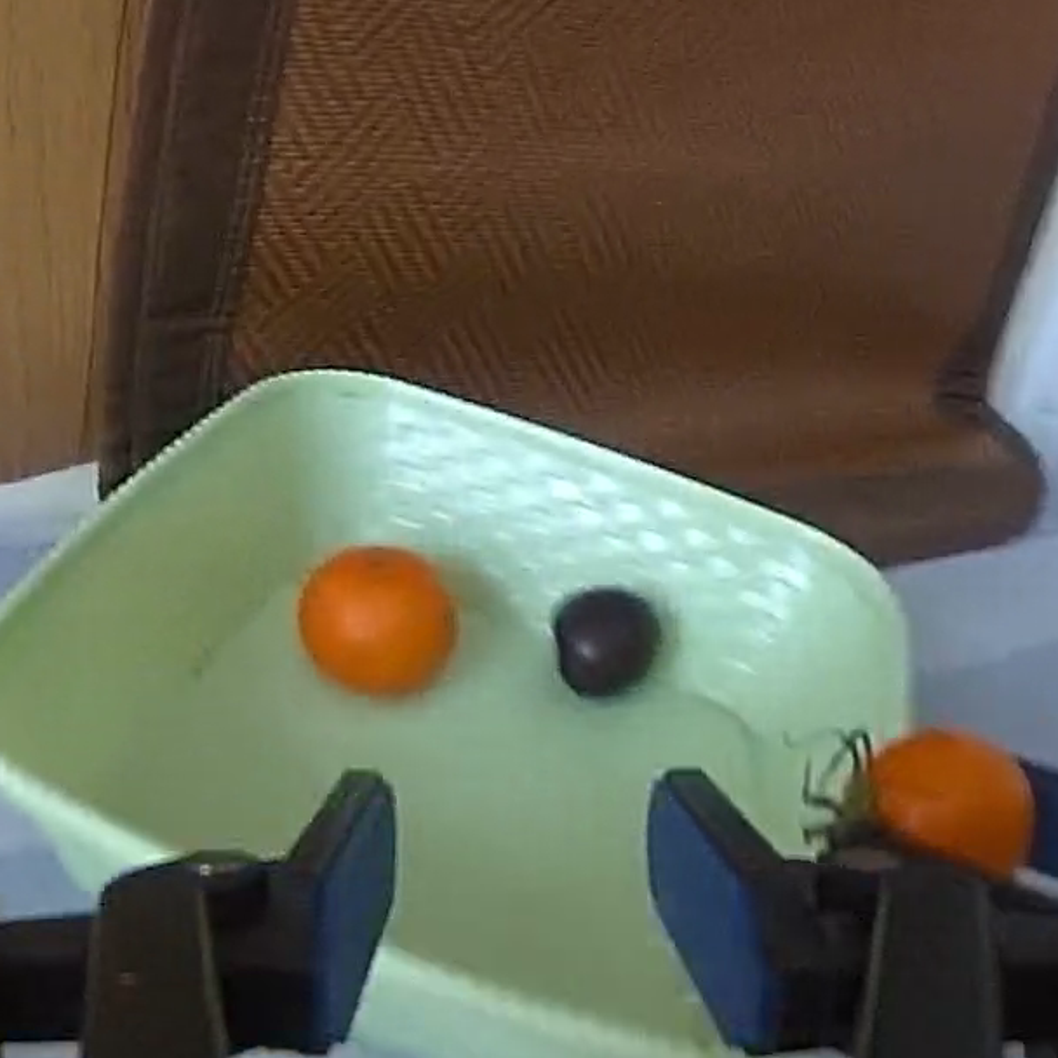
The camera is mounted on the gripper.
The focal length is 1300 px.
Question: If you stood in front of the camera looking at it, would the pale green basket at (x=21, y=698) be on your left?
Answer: no

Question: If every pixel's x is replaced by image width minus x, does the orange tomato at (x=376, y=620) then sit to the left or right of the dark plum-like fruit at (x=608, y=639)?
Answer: right

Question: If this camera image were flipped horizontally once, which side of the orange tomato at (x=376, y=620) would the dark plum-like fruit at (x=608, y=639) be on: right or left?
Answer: left

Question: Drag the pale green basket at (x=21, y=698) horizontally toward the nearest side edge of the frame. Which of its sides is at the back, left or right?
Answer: right

